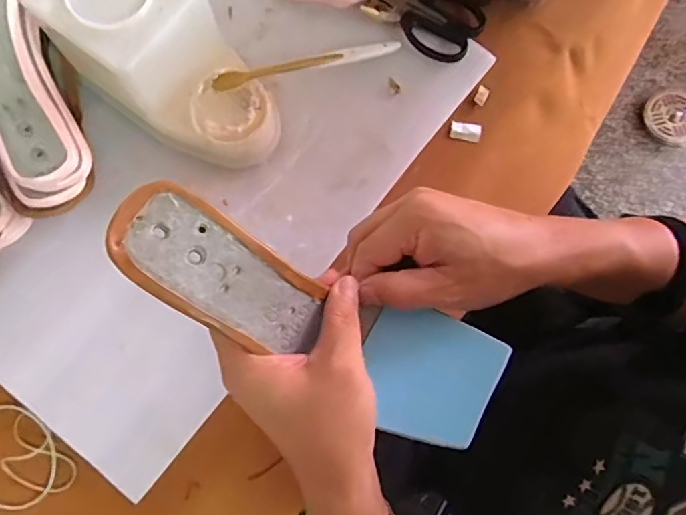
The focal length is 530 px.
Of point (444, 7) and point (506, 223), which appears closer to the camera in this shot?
point (506, 223)

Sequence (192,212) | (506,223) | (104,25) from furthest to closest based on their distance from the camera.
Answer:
(104,25) > (506,223) > (192,212)

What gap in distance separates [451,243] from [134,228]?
0.179m

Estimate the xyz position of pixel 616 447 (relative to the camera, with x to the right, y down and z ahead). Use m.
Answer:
(0.181, 0.125, 0.350)

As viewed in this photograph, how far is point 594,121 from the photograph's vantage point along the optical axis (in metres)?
0.583

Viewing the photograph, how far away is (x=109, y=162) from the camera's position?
1.615ft

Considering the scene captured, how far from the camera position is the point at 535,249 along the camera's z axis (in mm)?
325

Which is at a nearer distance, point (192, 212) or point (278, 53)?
point (192, 212)

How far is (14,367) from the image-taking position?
45.0 centimetres

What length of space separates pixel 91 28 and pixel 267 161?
17.5 cm

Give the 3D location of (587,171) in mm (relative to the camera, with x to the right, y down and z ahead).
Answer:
(577, -203, 1252)

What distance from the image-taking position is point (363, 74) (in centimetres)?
50.8

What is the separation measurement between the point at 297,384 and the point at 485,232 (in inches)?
5.63

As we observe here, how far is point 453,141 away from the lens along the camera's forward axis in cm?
50.6

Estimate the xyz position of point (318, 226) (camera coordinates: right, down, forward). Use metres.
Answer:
(-0.022, -0.028, 0.482)

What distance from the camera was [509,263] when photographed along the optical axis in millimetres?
319

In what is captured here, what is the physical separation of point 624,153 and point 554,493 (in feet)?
3.633

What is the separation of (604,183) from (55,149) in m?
1.186

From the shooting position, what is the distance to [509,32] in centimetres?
51.4

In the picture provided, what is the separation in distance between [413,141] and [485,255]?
209mm

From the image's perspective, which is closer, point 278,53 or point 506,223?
point 506,223

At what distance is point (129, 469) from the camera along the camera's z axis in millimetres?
439

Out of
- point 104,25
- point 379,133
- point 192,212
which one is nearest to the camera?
point 192,212
